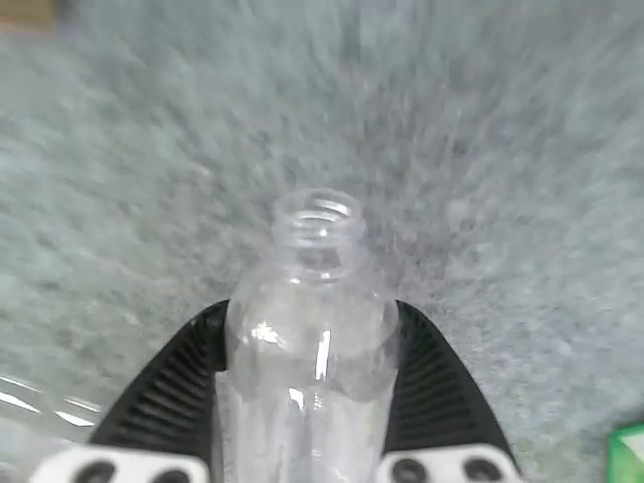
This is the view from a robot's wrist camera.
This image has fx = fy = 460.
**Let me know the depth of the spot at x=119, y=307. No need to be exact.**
It's 18 cm away.

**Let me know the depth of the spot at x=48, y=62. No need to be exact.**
It's 15 cm away.

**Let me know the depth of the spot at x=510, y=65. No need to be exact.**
It's 15 cm away.

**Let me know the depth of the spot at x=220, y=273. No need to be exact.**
It's 17 cm away.

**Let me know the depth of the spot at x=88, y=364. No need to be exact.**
It's 19 cm away.

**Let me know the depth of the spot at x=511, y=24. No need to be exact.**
It's 15 cm away.

